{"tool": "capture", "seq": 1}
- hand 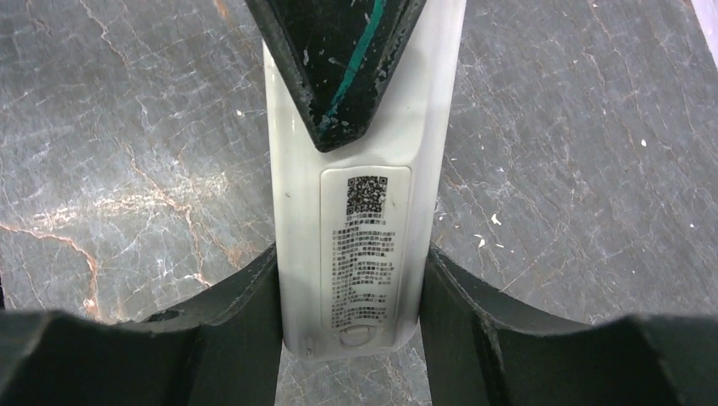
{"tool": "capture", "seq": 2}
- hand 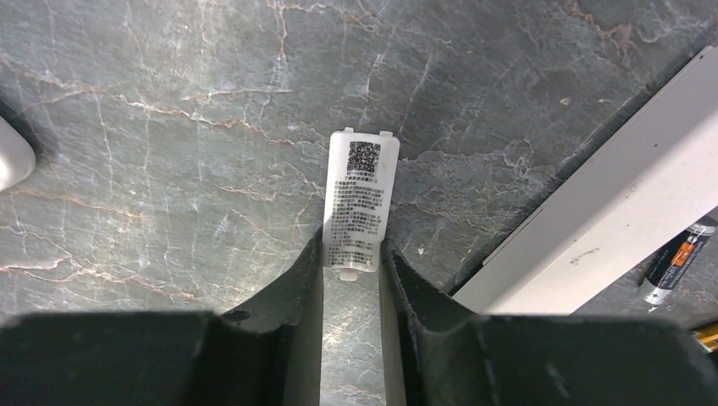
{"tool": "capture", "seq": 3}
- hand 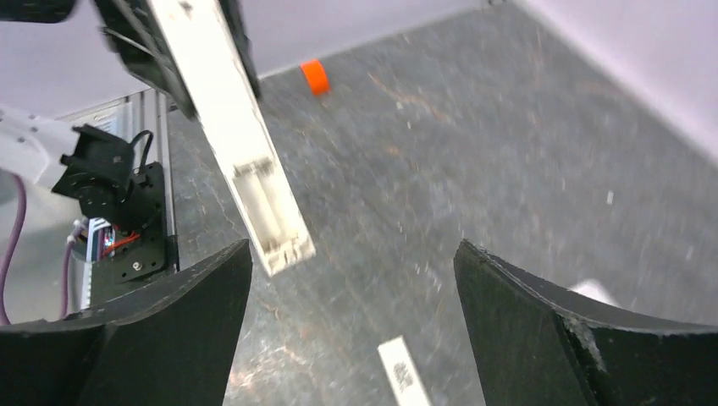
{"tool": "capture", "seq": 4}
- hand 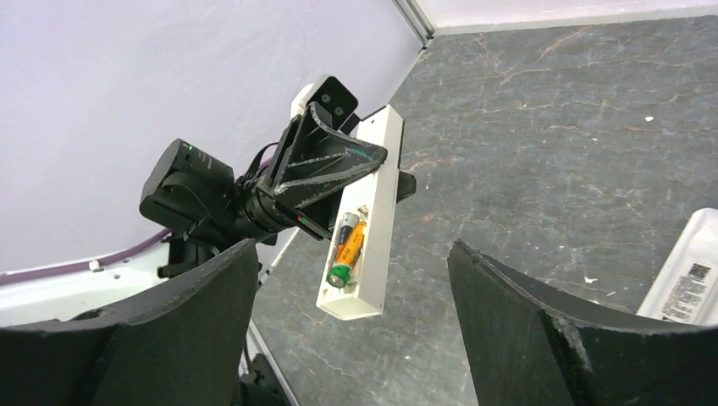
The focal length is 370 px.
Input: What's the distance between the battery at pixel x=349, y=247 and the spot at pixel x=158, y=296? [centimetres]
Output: Around 11.7 cm.
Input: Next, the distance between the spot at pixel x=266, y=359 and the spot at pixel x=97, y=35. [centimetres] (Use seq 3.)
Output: Somewhere around 60.3 cm.
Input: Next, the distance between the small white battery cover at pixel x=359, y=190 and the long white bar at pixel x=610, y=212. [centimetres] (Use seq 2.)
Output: Estimated: 8.2 cm.
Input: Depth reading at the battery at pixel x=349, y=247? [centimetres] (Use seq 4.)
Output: Roughly 19.7 cm.
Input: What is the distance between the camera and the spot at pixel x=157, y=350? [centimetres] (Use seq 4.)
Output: Close to 7.3 cm.
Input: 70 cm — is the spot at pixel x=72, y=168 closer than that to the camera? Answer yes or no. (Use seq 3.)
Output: yes
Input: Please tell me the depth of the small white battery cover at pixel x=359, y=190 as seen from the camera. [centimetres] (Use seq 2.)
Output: It's 13.4 cm away.
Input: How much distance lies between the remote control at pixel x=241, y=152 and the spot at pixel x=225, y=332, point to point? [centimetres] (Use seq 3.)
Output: Somewhere around 10.1 cm.
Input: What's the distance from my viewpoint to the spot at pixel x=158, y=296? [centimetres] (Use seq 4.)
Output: Looks like 8.8 cm.
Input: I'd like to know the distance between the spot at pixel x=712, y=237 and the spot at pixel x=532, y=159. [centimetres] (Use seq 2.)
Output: My estimate is 9.0 cm.
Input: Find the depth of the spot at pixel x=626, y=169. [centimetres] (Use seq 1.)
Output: Approximately 36.5 cm.
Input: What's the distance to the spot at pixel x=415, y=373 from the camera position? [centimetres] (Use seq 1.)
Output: 27.7 cm or so.
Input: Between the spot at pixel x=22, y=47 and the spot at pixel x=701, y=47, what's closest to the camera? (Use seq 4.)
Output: the spot at pixel x=701, y=47
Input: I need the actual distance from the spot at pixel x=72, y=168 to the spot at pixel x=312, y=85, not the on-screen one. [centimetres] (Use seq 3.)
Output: I'd say 36.6 cm.
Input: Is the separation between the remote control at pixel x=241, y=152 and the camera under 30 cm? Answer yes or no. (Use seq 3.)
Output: yes
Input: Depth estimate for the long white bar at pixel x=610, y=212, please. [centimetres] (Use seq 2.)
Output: Depth: 11.4 cm.
